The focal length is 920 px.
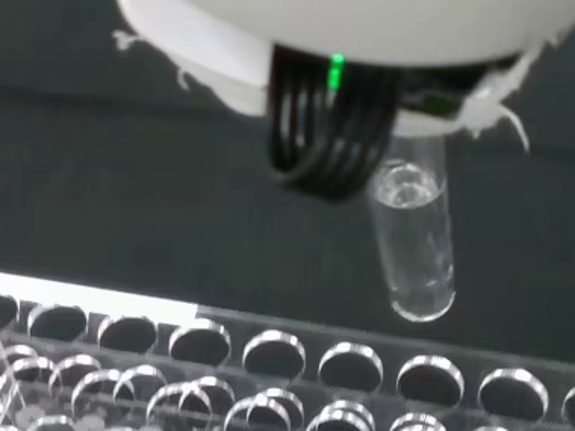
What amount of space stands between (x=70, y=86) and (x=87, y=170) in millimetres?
66

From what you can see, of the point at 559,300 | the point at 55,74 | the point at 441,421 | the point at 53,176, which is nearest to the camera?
the point at 441,421

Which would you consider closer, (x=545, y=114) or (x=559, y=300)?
(x=559, y=300)

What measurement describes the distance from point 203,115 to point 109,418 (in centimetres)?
18.1

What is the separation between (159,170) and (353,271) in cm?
11.1

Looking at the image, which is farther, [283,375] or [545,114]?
[545,114]

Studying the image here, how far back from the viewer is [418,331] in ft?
1.245

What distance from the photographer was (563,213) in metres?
0.425

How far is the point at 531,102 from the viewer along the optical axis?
0.477m

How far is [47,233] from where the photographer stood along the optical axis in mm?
417

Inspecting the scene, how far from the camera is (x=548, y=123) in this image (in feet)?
1.531

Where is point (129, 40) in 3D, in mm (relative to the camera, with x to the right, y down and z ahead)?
(-87, -96, 508)

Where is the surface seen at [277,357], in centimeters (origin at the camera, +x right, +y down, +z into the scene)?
(-0.4, 5.7, 36.6)

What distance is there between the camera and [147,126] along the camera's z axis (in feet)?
1.531

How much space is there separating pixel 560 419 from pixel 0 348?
21.3 centimetres

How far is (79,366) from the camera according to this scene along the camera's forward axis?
1.181 feet

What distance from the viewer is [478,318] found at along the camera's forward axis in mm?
385

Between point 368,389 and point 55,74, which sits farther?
point 55,74

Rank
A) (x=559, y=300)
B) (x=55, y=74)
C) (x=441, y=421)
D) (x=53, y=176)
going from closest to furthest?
(x=441, y=421), (x=559, y=300), (x=53, y=176), (x=55, y=74)

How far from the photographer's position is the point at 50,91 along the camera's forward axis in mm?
485

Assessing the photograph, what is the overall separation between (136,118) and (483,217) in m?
0.178

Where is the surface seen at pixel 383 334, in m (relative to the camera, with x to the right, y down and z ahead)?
(0.039, 0.049, 0.379)

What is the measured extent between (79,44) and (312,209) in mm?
178
